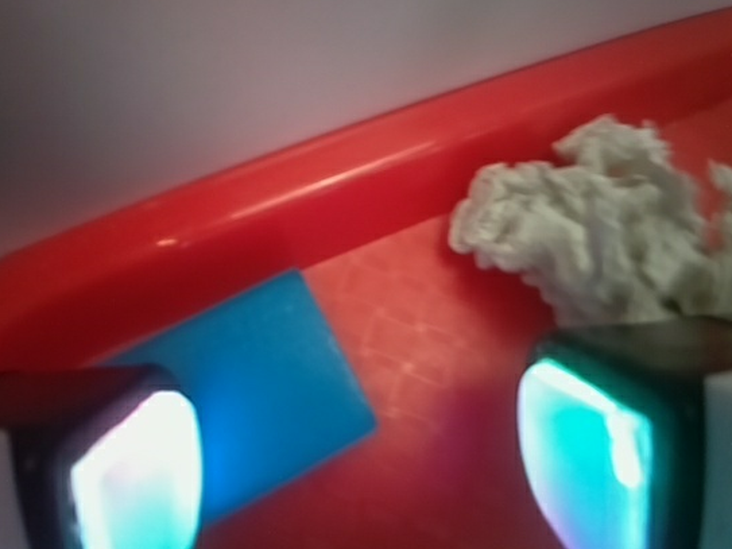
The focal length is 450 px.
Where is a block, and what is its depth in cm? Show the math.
Pixel: (263, 383)
Opposite edges: (203, 313), (291, 480)
Size in pixels = √((291 - 203)² + (480 - 313)²) = 189 px
True size ≈ 3.2 cm
Distance = focal length × true size / size in pixels = 450 × 3.2 / 189 = 7.6 cm
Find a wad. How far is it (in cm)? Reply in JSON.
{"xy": [615, 227], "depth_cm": 6.8}
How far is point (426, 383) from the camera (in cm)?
8.2
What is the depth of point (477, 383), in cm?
8.3
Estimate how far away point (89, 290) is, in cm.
6.9
